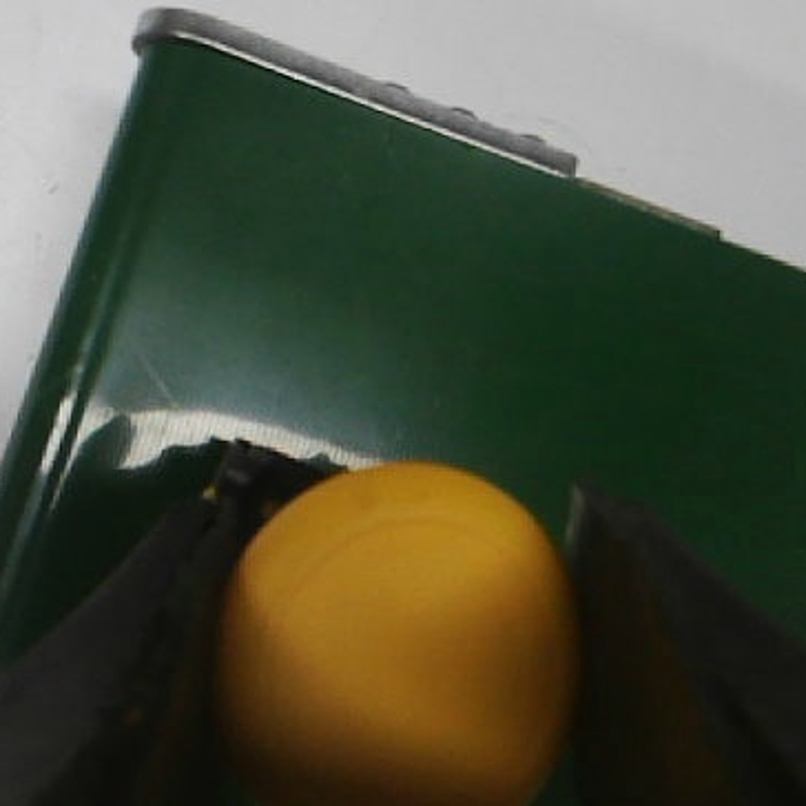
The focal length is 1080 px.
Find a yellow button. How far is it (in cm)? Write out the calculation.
Location: (399, 627)
Opposite edges: (218, 665), (576, 665)
Size in the image = 576 - 218 = 358 px
True size: about 3.7 cm
Distance = focal length * true size / size in the image = 1080 * 3.7 / 358 = 11.2 cm
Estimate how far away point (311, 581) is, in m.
0.109
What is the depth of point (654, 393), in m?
0.199
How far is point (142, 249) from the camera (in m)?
0.178
